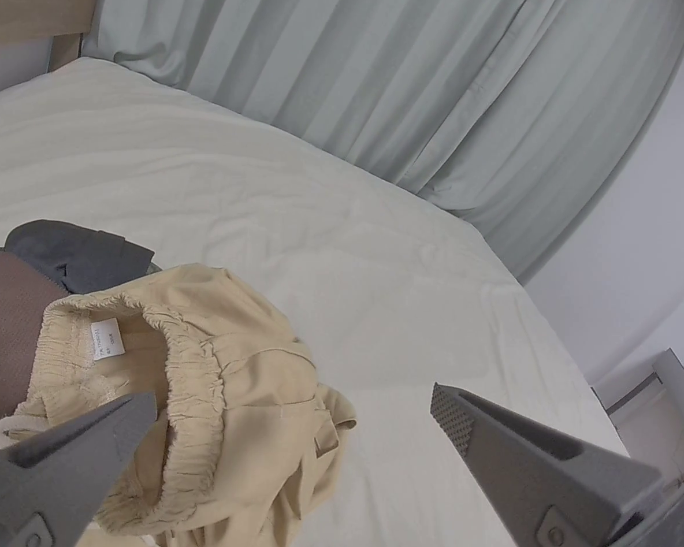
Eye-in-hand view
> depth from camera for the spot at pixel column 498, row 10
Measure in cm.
87.6 centimeters
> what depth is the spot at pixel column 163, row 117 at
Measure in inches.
22.8 inches
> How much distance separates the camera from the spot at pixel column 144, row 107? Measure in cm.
54.8 centimeters
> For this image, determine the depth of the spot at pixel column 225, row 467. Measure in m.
0.123 meters
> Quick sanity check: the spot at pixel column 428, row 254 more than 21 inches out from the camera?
yep
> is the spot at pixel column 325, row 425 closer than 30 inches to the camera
yep
